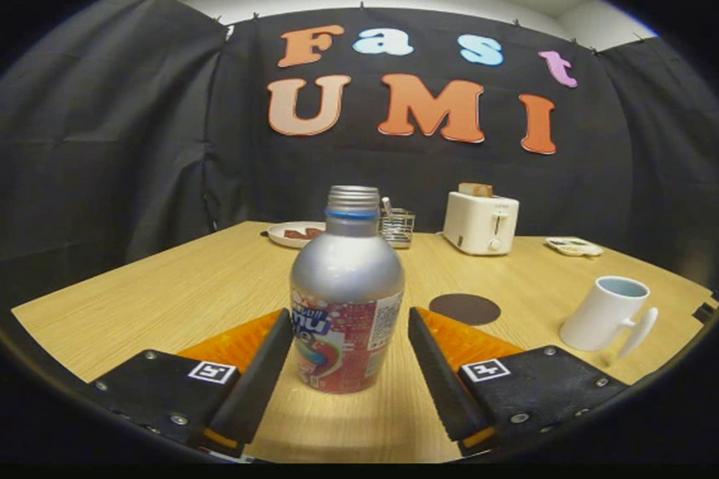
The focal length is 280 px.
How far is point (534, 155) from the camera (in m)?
0.80
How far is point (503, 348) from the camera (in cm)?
9.2
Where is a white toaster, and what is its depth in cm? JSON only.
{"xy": [482, 217], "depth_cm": 56.2}
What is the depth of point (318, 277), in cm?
14.7
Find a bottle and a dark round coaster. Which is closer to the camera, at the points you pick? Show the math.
Bottle: pixel (348, 279), depth: about 14.4 cm
Dark round coaster: pixel (467, 308), depth: about 33.8 cm
Comparison: 14.4 < 33.8
Closer to the camera: bottle
